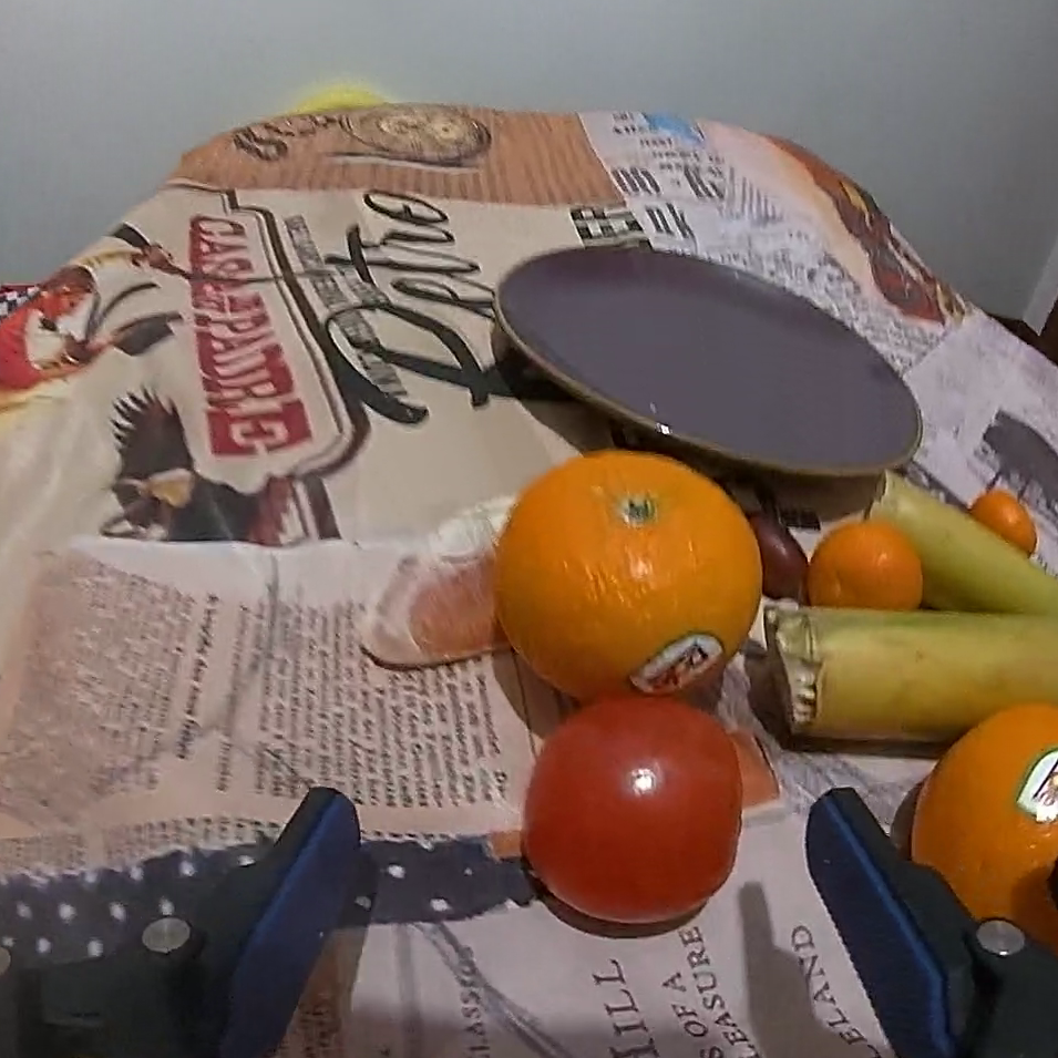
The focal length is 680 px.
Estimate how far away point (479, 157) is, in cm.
45.5
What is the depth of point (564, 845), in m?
0.126
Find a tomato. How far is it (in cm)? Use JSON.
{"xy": [629, 807], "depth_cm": 12.3}
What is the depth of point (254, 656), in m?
0.170
